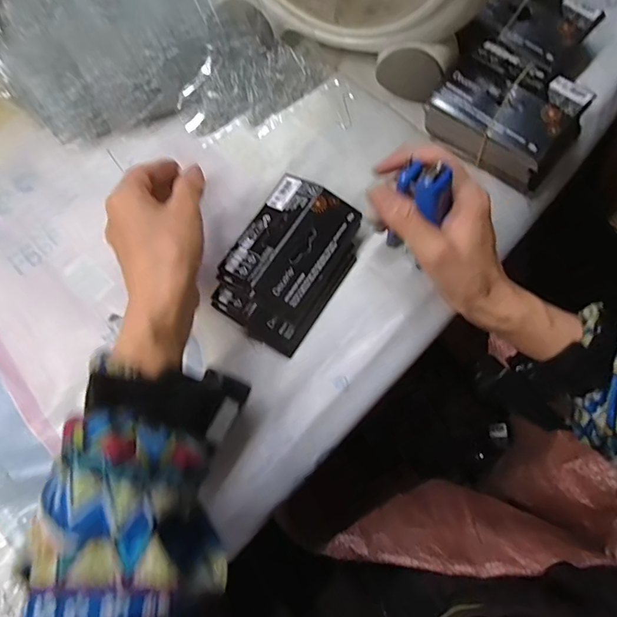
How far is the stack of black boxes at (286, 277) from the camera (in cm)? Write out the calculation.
Endpoints: (334, 193), (243, 329)
Real size: about 13.1 cm
Size in the image = sqrt((334 - 243)^2 + (329 - 193)^2) = 164 px
Focal length: about 460 px
Depth = focal length * real size / size in the image = 460 * 13.1 / 164 = 36.7 cm
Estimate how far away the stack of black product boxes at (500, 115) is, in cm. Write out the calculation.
Endpoints: (448, 73), (570, 146)
Real size: about 11.6 cm
Size in the image = sqrt((570 - 448)^2 + (146 - 73)^2) = 142 px
Depth = focal length * real size / size in the image = 460 * 11.6 / 142 = 37.6 cm
